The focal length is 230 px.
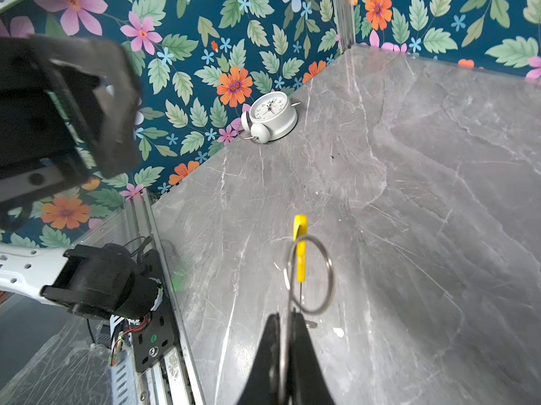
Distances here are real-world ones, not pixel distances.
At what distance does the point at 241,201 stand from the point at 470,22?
569 mm

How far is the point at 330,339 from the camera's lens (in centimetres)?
29.2

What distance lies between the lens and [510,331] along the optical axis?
229 millimetres

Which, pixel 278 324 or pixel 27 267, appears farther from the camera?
pixel 27 267

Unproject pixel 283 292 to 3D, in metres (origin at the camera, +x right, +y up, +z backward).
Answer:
(0.022, -0.127, -0.346)

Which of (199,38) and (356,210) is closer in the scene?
(356,210)

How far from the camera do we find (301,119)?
55.2cm

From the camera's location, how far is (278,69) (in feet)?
2.16

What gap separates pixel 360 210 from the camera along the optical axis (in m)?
0.37

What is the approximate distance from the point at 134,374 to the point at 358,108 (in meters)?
0.61

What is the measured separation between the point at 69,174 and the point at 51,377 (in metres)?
0.48

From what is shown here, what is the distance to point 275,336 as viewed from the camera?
0.258 feet

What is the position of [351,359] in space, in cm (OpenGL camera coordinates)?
(9.8, -17.6, -27.2)

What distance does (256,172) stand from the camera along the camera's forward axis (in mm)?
512

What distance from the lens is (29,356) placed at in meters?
0.46

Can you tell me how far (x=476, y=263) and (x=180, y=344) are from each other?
429 mm

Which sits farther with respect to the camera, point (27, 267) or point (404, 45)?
point (404, 45)
